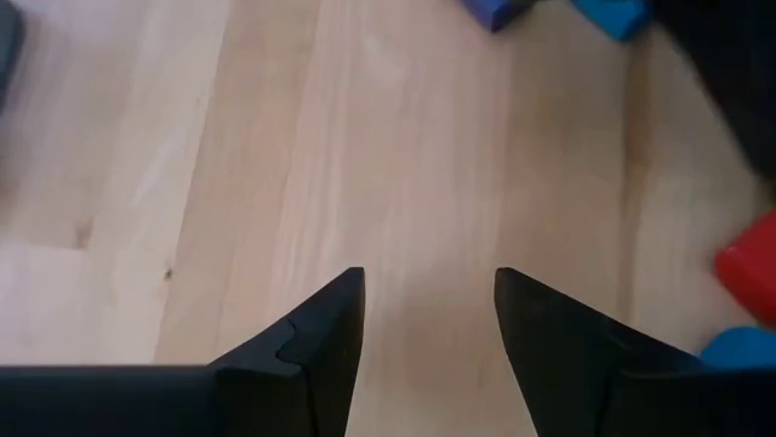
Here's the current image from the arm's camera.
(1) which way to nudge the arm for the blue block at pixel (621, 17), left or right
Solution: right
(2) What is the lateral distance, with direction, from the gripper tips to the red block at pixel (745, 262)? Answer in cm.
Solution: right 10.7 centimetres
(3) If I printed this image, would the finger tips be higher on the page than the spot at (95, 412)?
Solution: yes
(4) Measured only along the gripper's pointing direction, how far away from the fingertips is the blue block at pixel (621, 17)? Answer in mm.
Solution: 81 millimetres
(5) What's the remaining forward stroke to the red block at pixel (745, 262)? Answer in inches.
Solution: 0.8 inches
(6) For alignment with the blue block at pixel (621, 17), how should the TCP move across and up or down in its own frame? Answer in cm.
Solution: right 8.3 centimetres, then up 8.0 centimetres
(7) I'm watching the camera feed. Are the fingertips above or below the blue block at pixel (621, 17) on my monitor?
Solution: below
